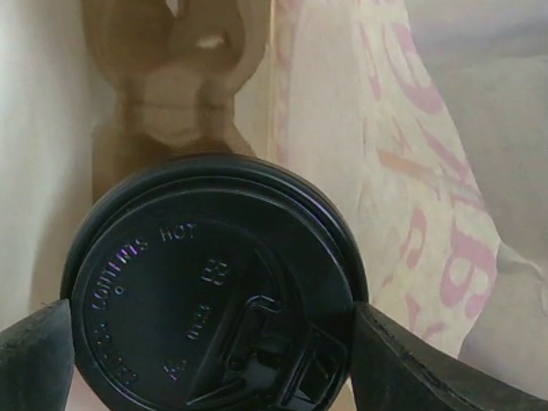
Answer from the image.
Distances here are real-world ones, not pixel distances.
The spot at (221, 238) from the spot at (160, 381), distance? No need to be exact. Approximately 4 centimetres
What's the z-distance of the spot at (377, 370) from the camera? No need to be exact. Approximately 12 centimetres
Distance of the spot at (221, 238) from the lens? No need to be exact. Approximately 14 centimetres
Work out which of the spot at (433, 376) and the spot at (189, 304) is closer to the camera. The spot at (433, 376)
